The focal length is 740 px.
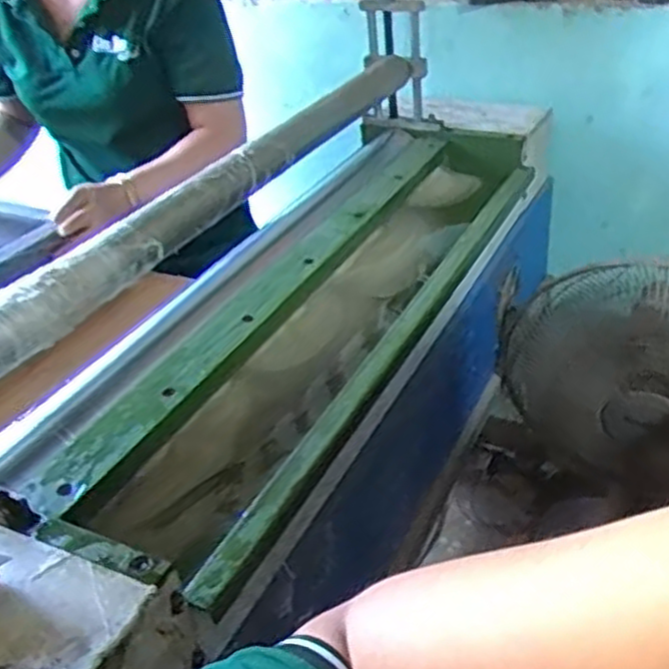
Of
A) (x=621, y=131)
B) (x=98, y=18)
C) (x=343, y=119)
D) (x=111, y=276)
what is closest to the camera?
(x=111, y=276)

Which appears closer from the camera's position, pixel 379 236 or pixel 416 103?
pixel 379 236

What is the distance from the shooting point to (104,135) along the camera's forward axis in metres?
1.31

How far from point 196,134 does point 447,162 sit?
401 mm

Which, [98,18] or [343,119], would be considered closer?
[343,119]

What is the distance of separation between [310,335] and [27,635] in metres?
0.46

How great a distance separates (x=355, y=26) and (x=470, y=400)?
2.696 ft

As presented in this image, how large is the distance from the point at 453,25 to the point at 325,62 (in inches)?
11.71

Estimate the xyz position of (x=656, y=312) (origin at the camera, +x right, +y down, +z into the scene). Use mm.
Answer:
(506, -34, 1129)

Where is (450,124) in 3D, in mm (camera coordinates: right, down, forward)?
(186, -337, 1172)

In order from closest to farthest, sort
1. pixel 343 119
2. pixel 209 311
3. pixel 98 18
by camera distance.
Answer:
pixel 209 311 < pixel 343 119 < pixel 98 18

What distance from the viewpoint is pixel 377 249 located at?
1.02 m

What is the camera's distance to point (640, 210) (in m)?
1.29

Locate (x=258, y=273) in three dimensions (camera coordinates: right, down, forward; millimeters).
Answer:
(-89, -72, 891)

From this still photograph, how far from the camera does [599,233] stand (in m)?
1.35

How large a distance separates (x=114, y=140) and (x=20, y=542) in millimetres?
926

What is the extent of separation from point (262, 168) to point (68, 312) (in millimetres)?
298

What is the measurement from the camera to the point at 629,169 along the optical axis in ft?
4.16

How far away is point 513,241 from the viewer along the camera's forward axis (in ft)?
3.84

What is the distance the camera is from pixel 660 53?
1123 mm

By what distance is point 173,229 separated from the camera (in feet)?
2.44

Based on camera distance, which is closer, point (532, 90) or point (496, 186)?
point (496, 186)

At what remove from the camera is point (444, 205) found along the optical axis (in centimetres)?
113.3
